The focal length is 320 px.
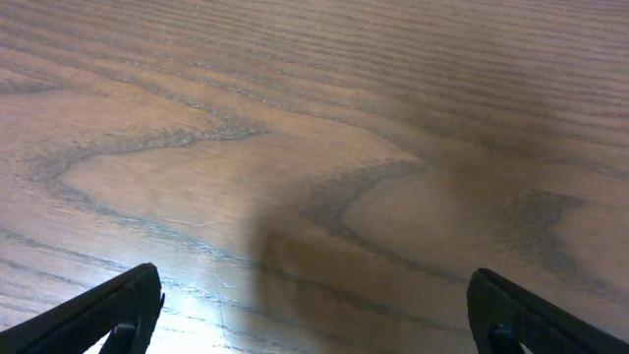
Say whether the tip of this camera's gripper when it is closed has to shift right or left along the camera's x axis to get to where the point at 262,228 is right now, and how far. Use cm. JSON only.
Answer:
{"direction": "left", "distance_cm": 2.3}

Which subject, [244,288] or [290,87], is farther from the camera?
[290,87]

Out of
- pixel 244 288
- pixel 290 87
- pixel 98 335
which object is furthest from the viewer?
pixel 290 87

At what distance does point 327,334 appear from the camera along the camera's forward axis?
0.14 meters

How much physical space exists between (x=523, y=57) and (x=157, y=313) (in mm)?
209

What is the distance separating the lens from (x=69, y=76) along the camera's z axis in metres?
0.17

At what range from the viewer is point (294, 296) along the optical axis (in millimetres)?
141

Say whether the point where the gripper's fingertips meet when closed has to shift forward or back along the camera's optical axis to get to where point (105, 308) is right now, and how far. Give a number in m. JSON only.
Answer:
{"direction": "back", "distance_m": 0.024}

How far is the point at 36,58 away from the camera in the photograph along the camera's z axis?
6.77 inches

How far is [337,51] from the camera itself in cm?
17.4

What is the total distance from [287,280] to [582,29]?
8.32 inches

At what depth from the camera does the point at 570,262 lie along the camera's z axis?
146mm

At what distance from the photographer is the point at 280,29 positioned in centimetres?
17.7

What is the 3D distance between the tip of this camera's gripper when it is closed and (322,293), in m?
0.05

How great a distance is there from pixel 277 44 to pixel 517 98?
13.1 cm

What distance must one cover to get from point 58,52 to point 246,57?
0.10 metres

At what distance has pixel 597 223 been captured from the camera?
15.0 cm

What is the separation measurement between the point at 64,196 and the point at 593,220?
25.4 cm

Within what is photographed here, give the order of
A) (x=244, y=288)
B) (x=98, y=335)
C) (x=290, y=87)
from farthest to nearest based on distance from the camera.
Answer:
(x=290, y=87), (x=244, y=288), (x=98, y=335)

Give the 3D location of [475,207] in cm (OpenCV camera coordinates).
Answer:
(7.8, 1.5, 15.2)

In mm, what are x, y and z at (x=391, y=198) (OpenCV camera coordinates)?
(38, 11, 153)

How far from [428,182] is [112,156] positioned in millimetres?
157

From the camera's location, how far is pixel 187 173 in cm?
15.6

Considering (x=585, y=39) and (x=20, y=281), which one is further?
(x=585, y=39)

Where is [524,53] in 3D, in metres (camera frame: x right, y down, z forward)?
(0.117, -0.067, 0.174)

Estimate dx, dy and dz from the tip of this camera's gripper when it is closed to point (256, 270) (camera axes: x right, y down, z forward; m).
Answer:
(-0.025, 0.008, 0.049)

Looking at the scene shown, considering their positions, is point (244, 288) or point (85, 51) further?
point (85, 51)
